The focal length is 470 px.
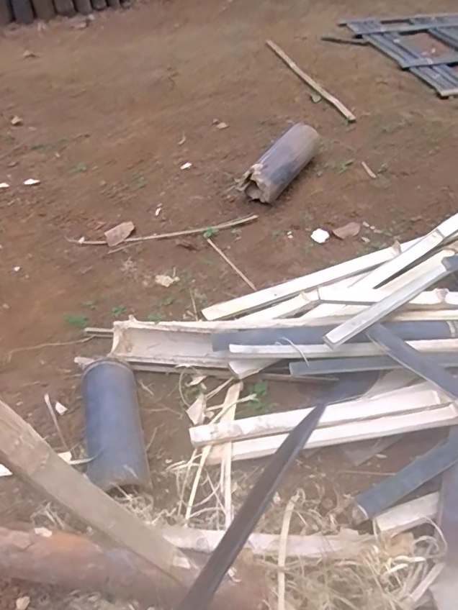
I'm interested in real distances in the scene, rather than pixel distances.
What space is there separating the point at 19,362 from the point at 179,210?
0.584m

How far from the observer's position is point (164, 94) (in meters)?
1.718

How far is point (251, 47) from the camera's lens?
2.070 m

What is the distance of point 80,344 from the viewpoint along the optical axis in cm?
93.6

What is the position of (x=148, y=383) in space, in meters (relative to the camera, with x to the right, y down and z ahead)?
(-0.150, 0.146, 0.873)

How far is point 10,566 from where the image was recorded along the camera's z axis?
60.7 cm

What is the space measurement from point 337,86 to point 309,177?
66.8cm

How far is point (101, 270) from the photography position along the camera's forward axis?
3.590 ft

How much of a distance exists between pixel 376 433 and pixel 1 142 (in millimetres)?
1402

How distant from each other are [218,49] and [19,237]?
1.369m

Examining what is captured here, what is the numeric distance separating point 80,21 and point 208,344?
1964mm

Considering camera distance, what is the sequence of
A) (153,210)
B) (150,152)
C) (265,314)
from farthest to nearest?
1. (150,152)
2. (153,210)
3. (265,314)

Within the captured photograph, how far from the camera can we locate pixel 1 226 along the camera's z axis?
3.910ft

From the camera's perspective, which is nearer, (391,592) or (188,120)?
(391,592)

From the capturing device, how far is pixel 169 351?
91.5 centimetres

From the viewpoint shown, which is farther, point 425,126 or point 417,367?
point 425,126

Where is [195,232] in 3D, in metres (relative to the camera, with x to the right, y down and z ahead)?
(-0.086, -0.185, 1.196)

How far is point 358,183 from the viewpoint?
1.345 meters

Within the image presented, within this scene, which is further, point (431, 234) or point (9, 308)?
point (431, 234)

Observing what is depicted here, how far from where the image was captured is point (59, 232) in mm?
1183

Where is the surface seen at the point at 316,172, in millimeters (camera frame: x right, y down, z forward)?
(257, -390, 1373)

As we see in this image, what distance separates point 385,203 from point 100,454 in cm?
100.3

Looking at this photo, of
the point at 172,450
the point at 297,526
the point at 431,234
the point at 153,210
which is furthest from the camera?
the point at 153,210
